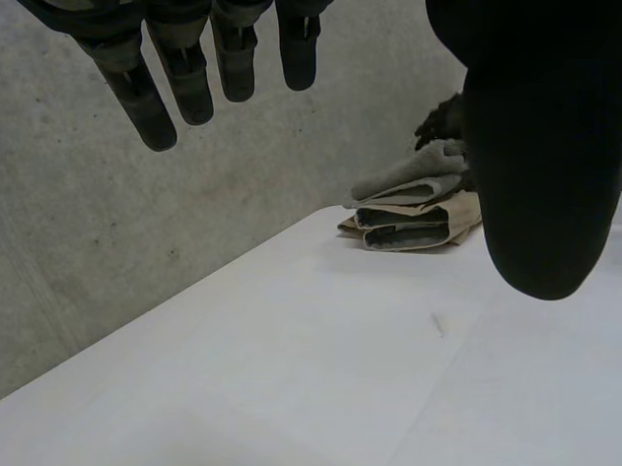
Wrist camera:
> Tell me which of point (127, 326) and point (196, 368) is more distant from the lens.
Point (127, 326).
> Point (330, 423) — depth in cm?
About 33.1 cm.
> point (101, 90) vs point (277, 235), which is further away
Point (277, 235).
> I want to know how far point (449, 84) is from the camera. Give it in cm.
About 160.3 cm.
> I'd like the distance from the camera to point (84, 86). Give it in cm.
About 62.1 cm.
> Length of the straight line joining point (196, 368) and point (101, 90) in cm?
About 48.5 cm.
